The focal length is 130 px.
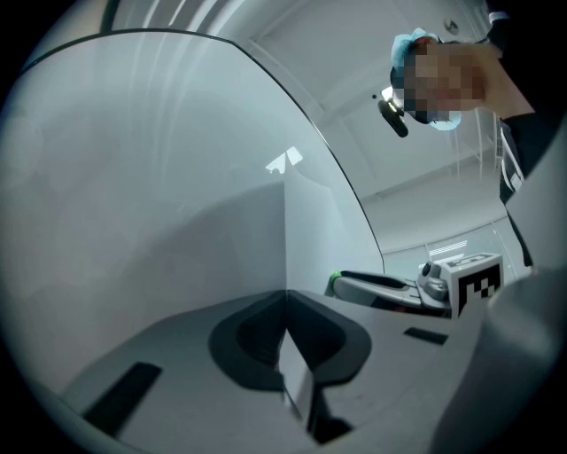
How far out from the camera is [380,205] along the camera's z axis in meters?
2.323

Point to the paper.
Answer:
(319,231)

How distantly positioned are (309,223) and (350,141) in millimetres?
2159

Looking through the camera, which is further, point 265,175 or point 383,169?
point 383,169

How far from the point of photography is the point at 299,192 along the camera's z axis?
0.174m

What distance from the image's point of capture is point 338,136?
1673 mm

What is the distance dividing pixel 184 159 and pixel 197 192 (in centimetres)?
3.7

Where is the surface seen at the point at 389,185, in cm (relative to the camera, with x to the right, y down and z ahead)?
(185.8, -71.2, 195.5)

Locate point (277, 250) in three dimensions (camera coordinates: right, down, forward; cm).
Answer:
(-0.6, 2.5, 13.2)

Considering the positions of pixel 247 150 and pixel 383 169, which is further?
pixel 383 169

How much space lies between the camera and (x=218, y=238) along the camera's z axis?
0.102 metres

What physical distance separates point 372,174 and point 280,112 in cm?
235.4

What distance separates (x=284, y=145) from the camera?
0.613 ft

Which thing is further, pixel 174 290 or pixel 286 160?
pixel 286 160

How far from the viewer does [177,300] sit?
76 millimetres

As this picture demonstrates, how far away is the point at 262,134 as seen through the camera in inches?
6.24

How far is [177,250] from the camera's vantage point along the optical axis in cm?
8.4

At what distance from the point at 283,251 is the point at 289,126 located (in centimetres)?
23.5
